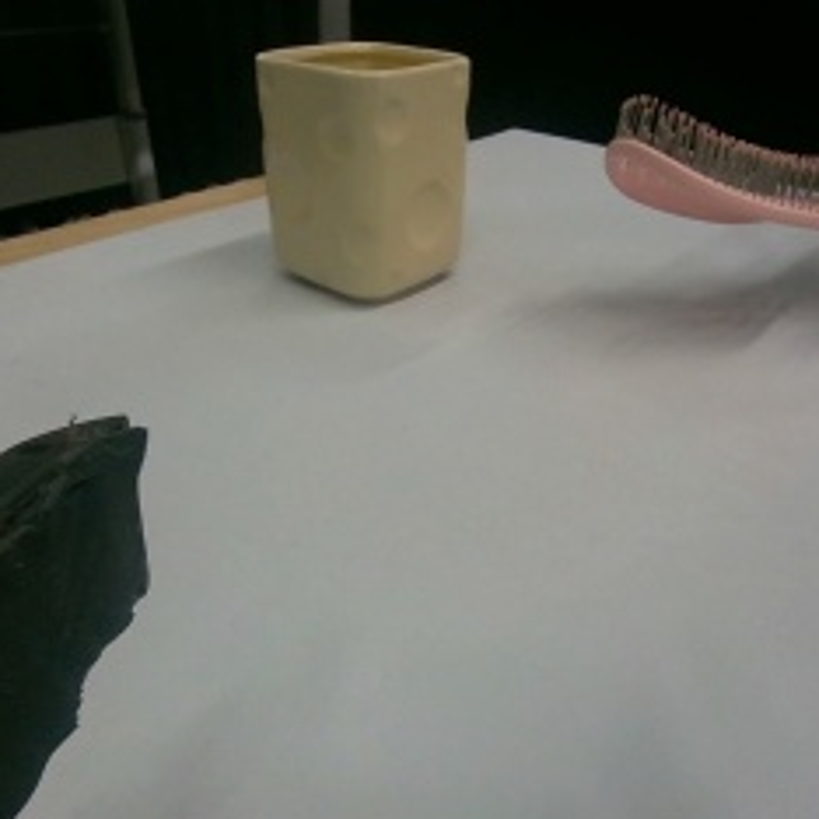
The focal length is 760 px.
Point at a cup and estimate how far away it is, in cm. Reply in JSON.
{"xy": [365, 99], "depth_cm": 32.6}
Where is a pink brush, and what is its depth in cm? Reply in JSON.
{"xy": [687, 169], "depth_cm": 32.9}
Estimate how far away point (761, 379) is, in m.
0.338
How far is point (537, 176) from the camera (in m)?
0.589
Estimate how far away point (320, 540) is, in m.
0.240
